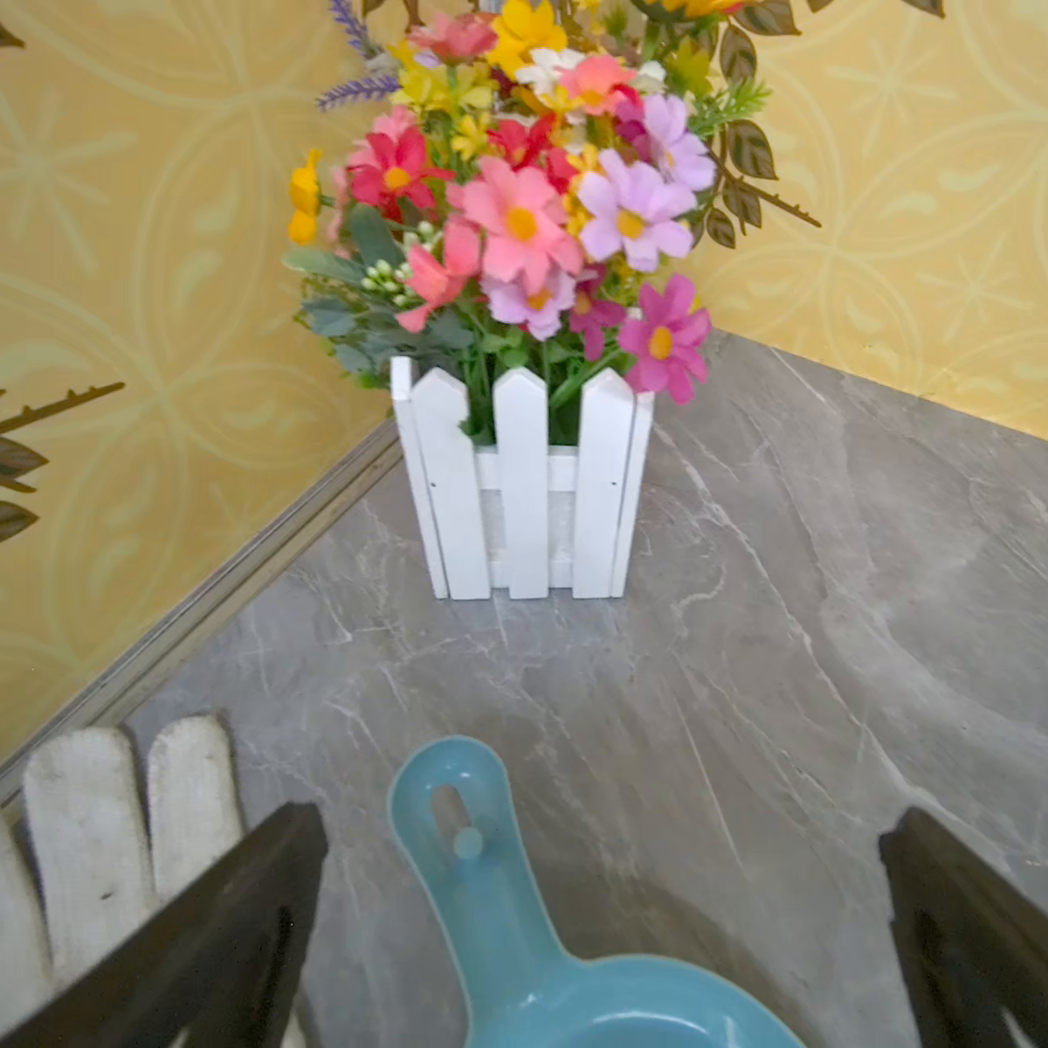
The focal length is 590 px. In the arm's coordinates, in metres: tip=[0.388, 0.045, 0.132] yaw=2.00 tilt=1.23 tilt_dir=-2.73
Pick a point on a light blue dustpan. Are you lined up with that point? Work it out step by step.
Light blue dustpan: at (542, 998)
Going straight down, the gripper lands at: (567, 956)
Error right in the image: about -0.007 m
Error up in the image: about -0.008 m
Image right, in the arm's axes = (cos(yaw), sin(yaw)) = (cos(2.00), sin(2.00)) = (-0.416, 0.909)
Image up, in the arm's axes = (-sin(yaw), cos(yaw)) = (-0.909, -0.416)
Move = error right * image right + error up * image up = -0.007 * (-0.416, 0.909) + (-0.008) * (-0.909, -0.416) = (0.010, -0.003) m
Target = tip + move = (0.388, 0.045) + (0.010, -0.003) = (0.398, 0.042) m
Length of the move = sqrt(0.010^2 + (-0.003)^2) = 0.010 m
Lined up (within 0.02 m)? 0.010 < 0.02, so yes
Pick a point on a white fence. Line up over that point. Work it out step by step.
White fence: at (525, 507)
Going straight down, the gripper lands at: (567, 956)
Error right in the image: about -0.021 m
Error up in the image: about 0.134 m
Image right, in the arm's axes = (cos(yaw), sin(yaw)) = (cos(2.00), sin(2.00)) = (-0.416, 0.909)
Image up, in the arm's axes = (-sin(yaw), cos(yaw)) = (-0.909, -0.416)
Move = error right * image right + error up * image up = -0.021 * (-0.416, 0.909) + 0.134 * (-0.909, -0.416) = (-0.113, -0.075) m
Target = tip + move = (0.388, 0.045) + (-0.113, -0.075) = (0.275, -0.030) m
Length of the move = sqrt((-0.113)^2 + (-0.075)^2) = 0.136 m
Lined up to begin with (within 0.02 m)? 0.136 >= 0.02, so no
